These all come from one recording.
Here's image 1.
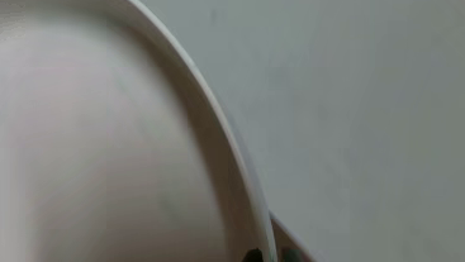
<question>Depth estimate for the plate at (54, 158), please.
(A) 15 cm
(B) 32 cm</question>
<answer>(A)</answer>
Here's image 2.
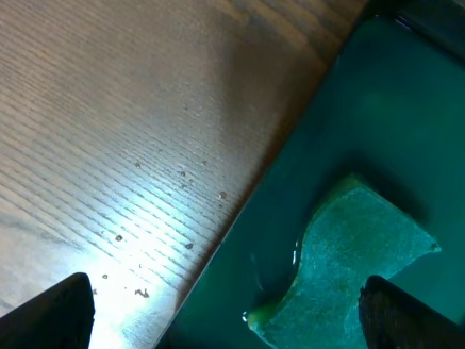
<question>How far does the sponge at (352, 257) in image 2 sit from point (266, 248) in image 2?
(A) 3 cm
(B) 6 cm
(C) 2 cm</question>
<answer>(B)</answer>
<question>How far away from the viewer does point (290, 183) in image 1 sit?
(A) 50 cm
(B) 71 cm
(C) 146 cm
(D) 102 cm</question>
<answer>(A)</answer>
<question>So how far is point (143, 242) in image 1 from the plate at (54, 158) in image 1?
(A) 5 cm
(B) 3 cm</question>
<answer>(A)</answer>
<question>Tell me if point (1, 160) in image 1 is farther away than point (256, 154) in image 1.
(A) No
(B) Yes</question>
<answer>(A)</answer>
